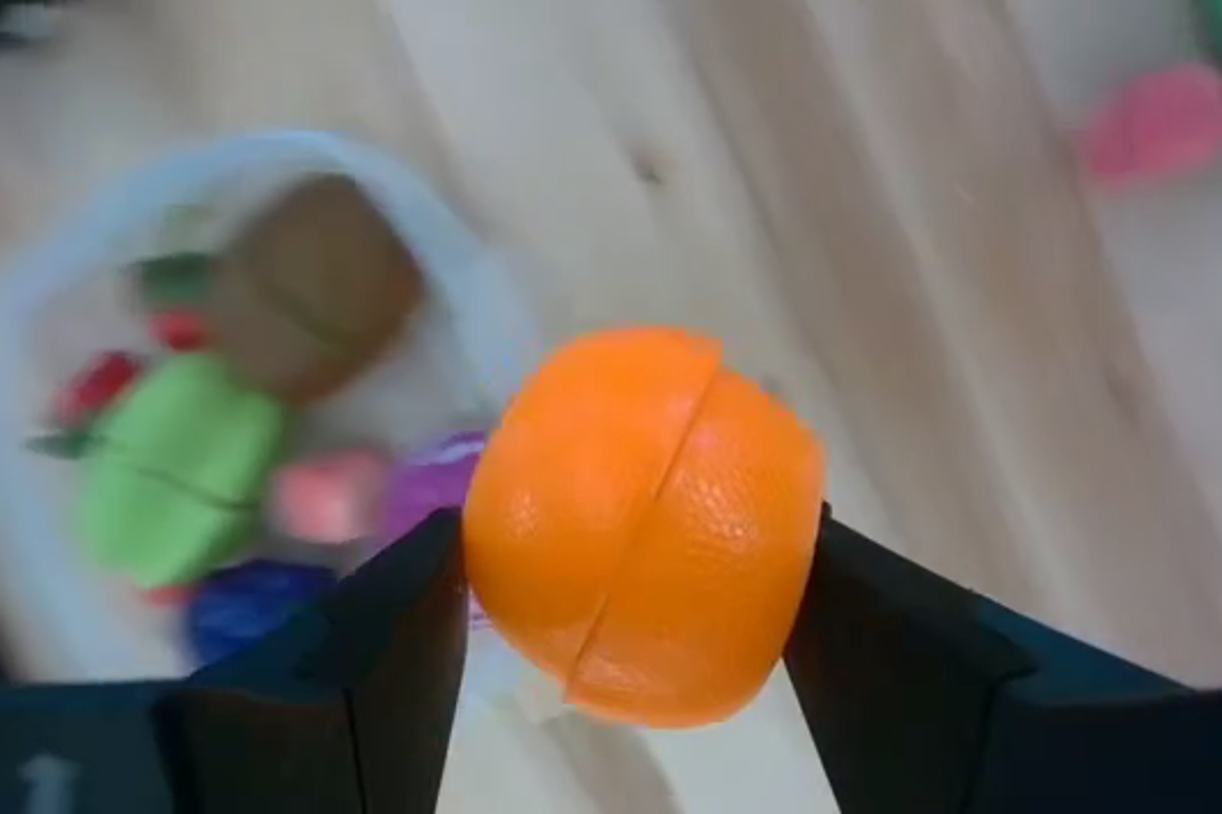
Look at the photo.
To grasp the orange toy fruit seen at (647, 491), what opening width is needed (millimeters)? 42 millimeters
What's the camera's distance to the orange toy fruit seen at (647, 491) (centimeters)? 8.5 centimeters
